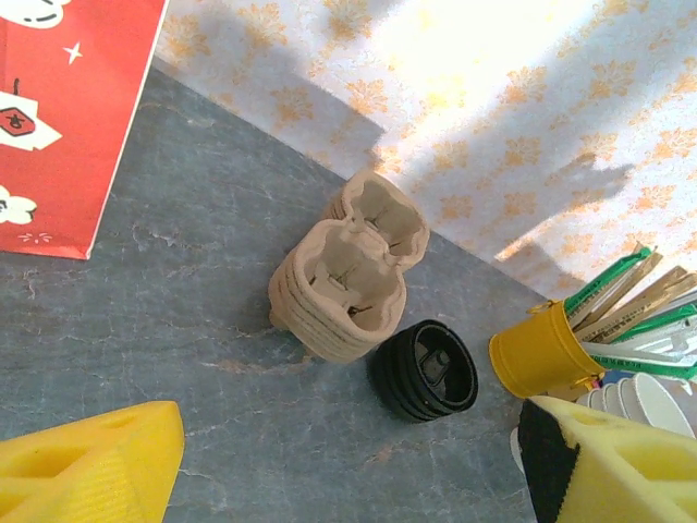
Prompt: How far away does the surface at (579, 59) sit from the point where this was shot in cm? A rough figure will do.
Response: around 48 centimetres

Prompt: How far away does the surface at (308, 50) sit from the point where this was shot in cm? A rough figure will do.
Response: around 49 centimetres

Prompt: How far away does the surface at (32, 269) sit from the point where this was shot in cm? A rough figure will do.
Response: around 30 centimetres

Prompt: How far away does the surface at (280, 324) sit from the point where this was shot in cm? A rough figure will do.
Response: around 40 centimetres

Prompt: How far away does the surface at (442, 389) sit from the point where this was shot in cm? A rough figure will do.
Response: around 42 centimetres

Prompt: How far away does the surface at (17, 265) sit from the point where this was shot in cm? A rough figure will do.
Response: around 30 centimetres

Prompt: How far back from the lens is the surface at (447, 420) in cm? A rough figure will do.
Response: around 46 centimetres

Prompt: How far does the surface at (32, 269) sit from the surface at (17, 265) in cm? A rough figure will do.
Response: around 1 centimetre

